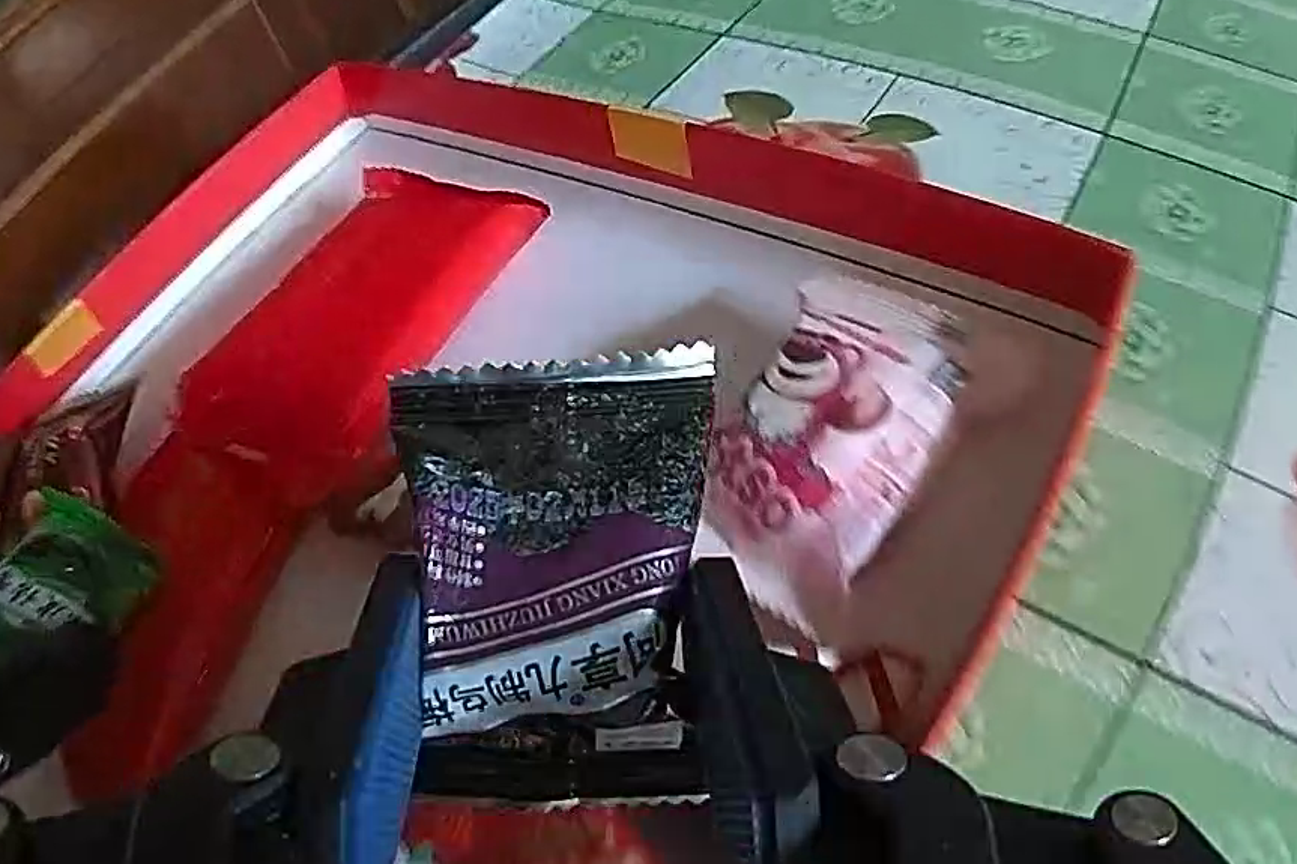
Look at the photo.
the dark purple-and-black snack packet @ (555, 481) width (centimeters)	3.5
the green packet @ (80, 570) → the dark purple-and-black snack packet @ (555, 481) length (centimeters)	11.9
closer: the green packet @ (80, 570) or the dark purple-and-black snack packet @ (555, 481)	dark purple-and-black snack packet
